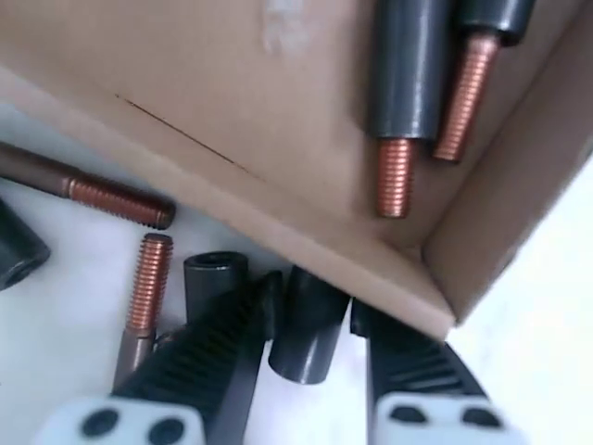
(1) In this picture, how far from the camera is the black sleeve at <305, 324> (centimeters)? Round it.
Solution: Approximately 11 cm.
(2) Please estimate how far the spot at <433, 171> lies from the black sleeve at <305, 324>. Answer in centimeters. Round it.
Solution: Approximately 5 cm.
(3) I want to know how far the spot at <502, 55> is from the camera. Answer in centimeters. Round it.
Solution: Approximately 11 cm.
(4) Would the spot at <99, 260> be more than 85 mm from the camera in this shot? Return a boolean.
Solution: True
